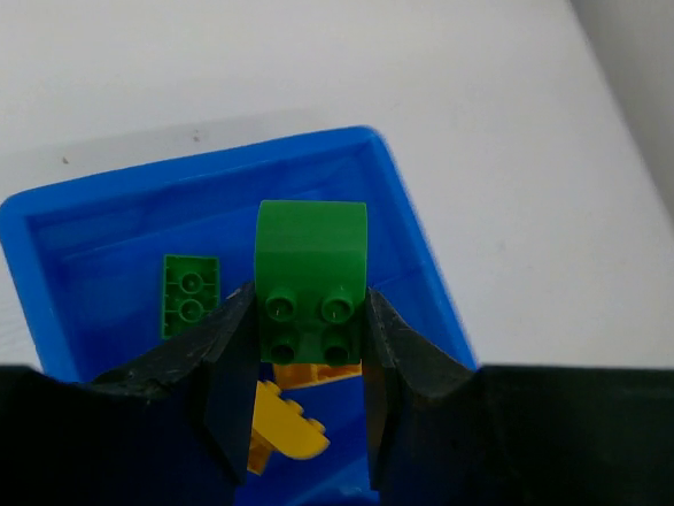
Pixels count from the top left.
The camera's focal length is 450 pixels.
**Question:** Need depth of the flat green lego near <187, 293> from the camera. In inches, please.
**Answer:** approx. 10.2 inches

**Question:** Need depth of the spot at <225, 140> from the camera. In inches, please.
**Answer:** approx. 12.4 inches

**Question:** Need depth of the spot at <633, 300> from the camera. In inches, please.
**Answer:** approx. 19.2 inches

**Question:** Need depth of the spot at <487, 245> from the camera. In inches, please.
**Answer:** approx. 16.1 inches

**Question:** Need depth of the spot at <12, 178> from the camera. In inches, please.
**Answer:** approx. 9.8 inches

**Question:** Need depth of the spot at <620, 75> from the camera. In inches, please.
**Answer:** approx. 23.4 inches

